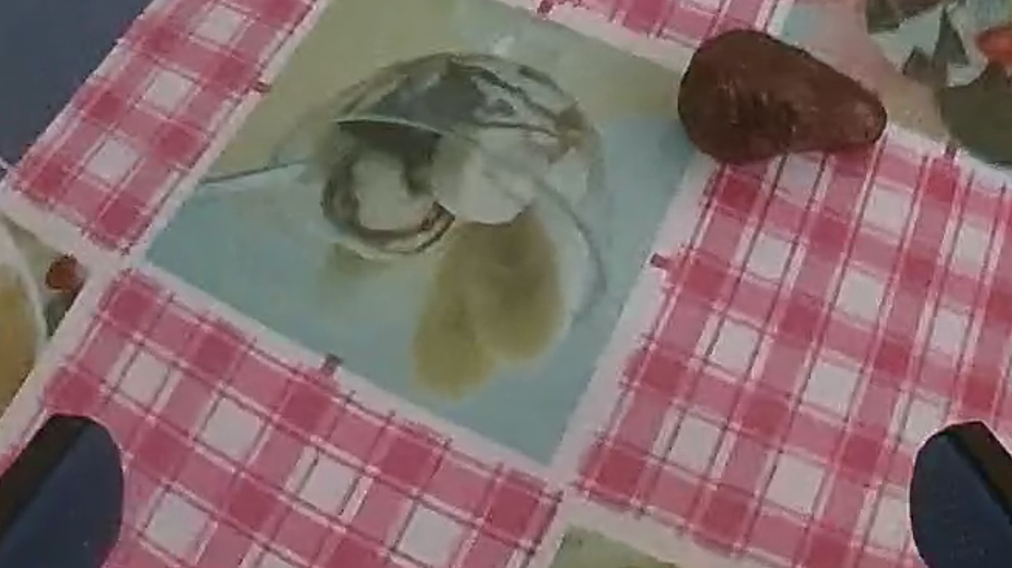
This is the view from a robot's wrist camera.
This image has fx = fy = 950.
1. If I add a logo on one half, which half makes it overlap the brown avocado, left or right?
right
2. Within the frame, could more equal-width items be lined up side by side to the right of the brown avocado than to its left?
no
